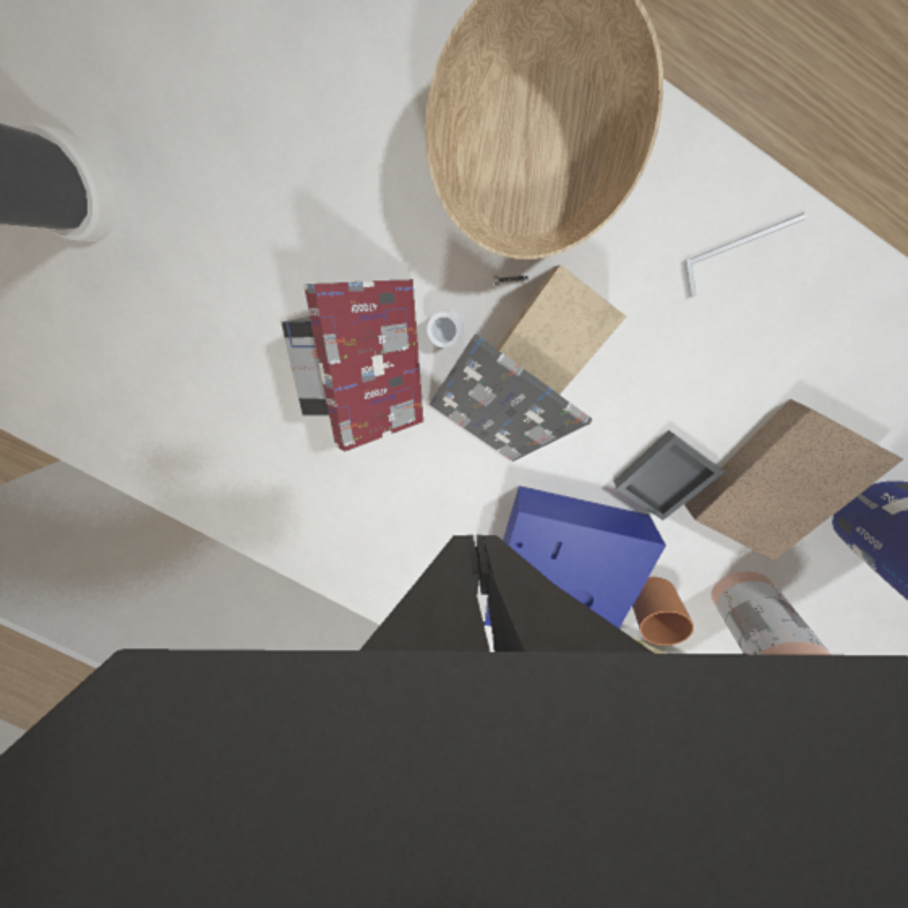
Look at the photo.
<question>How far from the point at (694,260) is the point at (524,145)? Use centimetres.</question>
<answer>16.5</answer>
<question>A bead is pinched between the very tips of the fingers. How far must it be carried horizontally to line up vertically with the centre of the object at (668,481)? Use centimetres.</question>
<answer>20.5</answer>
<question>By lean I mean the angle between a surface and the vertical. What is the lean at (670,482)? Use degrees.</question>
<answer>90</answer>
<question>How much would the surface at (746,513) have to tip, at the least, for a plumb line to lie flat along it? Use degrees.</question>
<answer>90</answer>
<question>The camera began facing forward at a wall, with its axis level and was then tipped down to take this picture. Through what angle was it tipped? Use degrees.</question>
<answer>62</answer>
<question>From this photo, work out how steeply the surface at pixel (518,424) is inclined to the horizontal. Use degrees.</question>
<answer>42</answer>
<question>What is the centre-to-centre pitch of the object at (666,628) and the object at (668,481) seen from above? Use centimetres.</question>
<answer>17.4</answer>
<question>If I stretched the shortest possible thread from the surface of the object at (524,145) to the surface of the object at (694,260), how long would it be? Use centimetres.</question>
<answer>8.4</answer>
